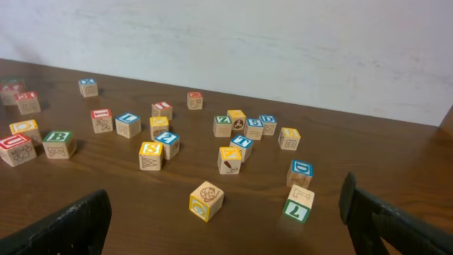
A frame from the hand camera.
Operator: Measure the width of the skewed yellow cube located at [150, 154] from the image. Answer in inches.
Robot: 1.2
